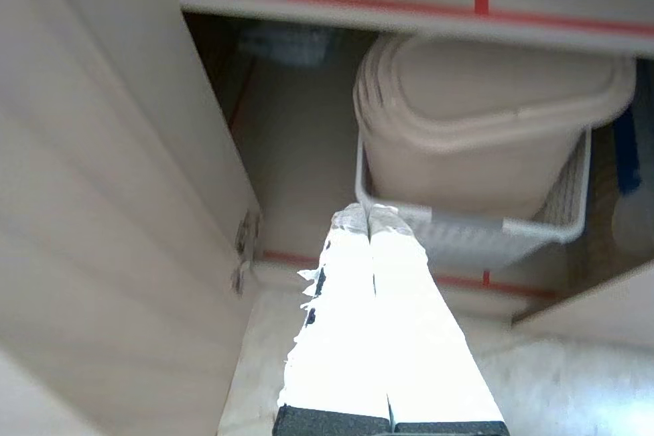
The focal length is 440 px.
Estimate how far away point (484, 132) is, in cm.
38.5
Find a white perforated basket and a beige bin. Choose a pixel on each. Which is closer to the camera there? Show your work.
White perforated basket: pixel (468, 240), depth: about 54.0 cm
Beige bin: pixel (477, 111), depth: about 38.7 cm
Compare the depths: 38.7 < 54.0
Closer to the camera: beige bin
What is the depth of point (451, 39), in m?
0.405
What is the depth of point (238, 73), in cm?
81.8
